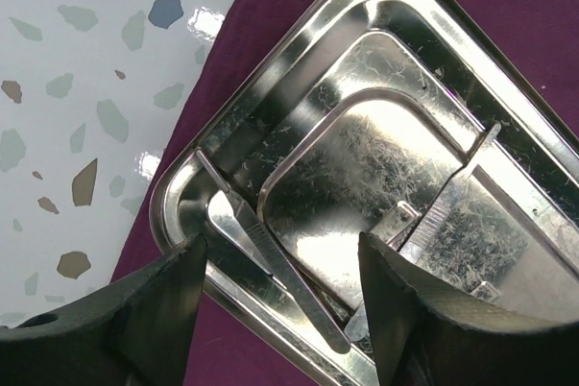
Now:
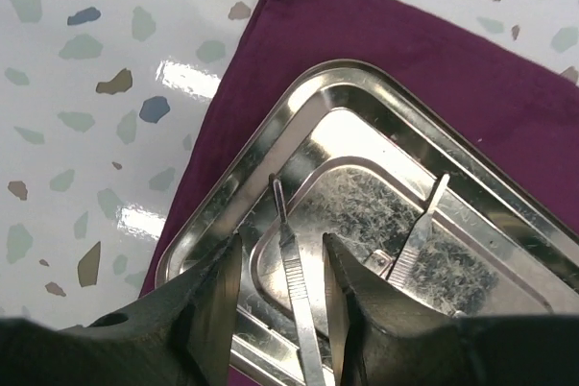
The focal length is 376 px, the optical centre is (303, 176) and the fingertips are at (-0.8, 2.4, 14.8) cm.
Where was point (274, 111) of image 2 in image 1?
[299, 25]
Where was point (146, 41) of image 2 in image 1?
out of view
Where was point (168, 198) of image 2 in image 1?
[173, 117]
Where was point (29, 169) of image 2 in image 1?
[24, 68]
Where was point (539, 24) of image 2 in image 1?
out of view
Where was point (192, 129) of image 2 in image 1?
[207, 39]
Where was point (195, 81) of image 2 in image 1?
out of view
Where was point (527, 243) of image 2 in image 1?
out of view
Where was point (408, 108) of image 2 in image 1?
[463, 37]
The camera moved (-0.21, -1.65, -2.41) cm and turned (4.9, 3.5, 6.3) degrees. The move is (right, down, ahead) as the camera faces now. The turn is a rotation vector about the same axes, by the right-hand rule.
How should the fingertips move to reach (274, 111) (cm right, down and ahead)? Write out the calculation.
In image 1: (299, 25)
Lens distortion: small
Without the rotation = (299, 25) rotated by (-4.9, -3.5, -6.3) degrees = (262, 63)
Parallax in y = 63 − 111 = -48 px
Pixels from centre = 63 − 176 = -113 px
Depth = (focal length × move down − pixels from centre × move ahead) / parallax = (376 × (-1.65) − (-113) × (-2.41)) / (-48) = (-620.4 − 272.33) / (-48) = -892.73 / (-48) = 18.6 cm
Right of the camera = (x − centre x) × depth / focal length = (274 − 303) × 18.6 / 376 = -1.4 cm
Down from the camera = (y − centre y) × depth / focal length = (111 − 176) × 18.6 / 376 = -3.2 cm
Offset = (right, down, depth) − fingertips = (-1.4, -3.2, 18.6) − (-0.8, 2.4, 14.8) = (-0.6, -5.6, 3.8) cm
Would closing now pinch that exact spot? no
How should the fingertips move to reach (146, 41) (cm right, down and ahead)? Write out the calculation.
In image 1: out of view, so can't triangulate
Depth ≈ 18.2 cm
Right of the camera = (x − centre x) × depth / focal length = (146 − 303) × 18.2 / 376 = -7.6 cm
Down from the camera = (y − centre y) × depth / focal length = (41 − 176) × 18.2 / 376 = -6.5 cm
Offset = (right, down, depth) − fingertips = (-7.6, -6.5, 18.2) − (-0.8, 2.4, 14.8) = (-6.8, -8.9, 3.4) cm
Would closing now pinch that exact spot? no
